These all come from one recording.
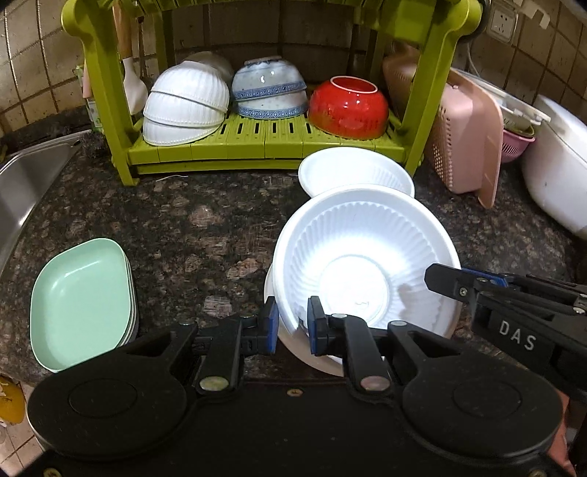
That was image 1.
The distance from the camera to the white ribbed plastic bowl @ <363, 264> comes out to 20.8 cm.
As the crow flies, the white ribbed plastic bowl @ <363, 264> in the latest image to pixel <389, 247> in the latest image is 2.5 cm.
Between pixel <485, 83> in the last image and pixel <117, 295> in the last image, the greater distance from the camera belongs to pixel <485, 83> in the last image.
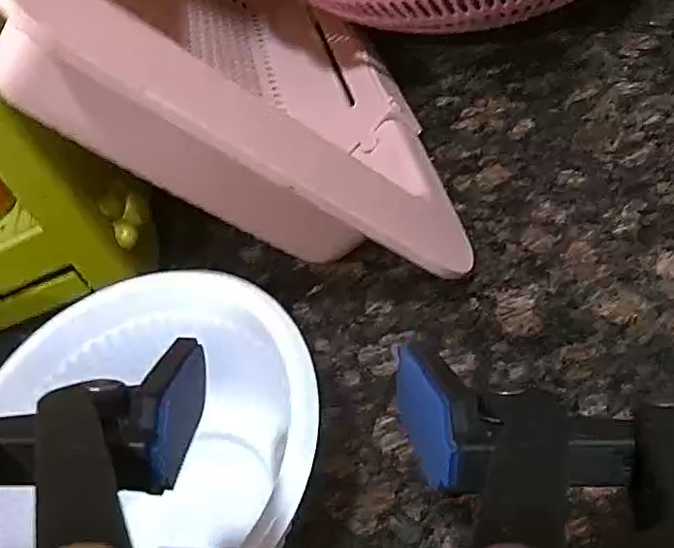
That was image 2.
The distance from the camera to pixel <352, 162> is 24.3 cm.
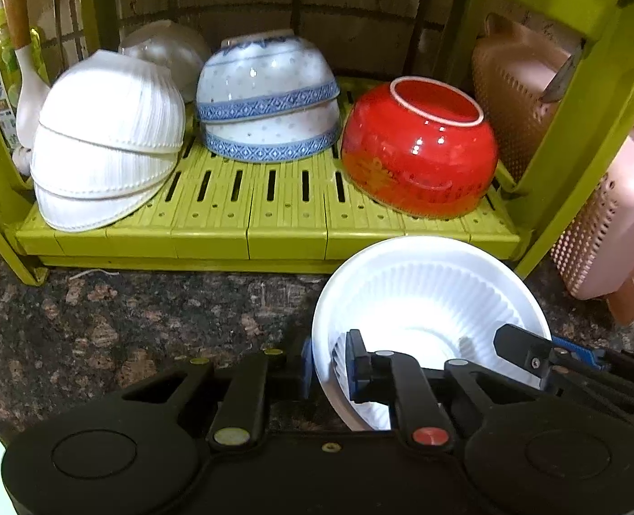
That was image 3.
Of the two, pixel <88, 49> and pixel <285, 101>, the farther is pixel <88, 49>.
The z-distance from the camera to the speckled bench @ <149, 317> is 22.5 cm.
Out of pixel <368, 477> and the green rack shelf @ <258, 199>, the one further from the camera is the green rack shelf @ <258, 199>.
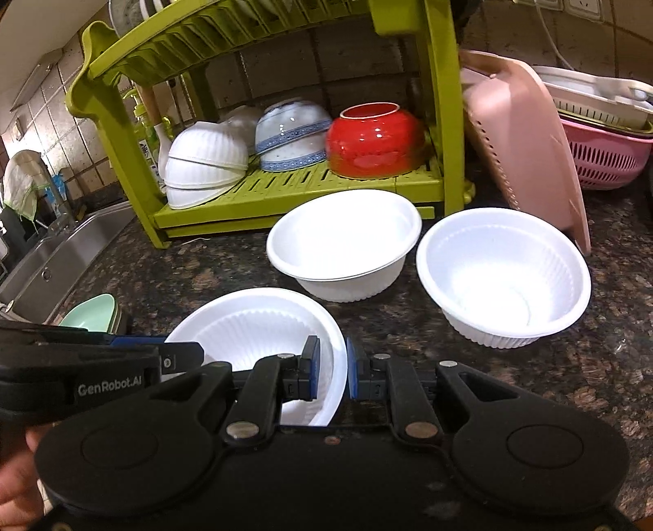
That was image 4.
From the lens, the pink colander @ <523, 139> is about 20.5 cm away.
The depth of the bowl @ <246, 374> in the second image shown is 23.9 cm.
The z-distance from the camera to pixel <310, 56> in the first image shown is 49.8 cm.
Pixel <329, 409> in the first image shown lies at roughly 5.2 cm from the camera.
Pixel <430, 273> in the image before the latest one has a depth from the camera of 19.6 cm.
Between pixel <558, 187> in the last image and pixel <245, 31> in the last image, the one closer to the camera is pixel <558, 187> in the last image.
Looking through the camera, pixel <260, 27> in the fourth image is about 27.1 cm away.
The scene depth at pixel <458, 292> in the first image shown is 13.9 cm.
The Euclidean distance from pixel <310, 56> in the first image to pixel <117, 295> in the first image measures 56.7 cm.
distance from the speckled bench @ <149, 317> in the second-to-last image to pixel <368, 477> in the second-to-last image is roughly 21.9 cm
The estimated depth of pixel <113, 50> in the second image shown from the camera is 18.1 cm.
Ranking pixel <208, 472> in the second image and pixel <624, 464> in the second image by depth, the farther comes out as pixel <208, 472> in the second image.
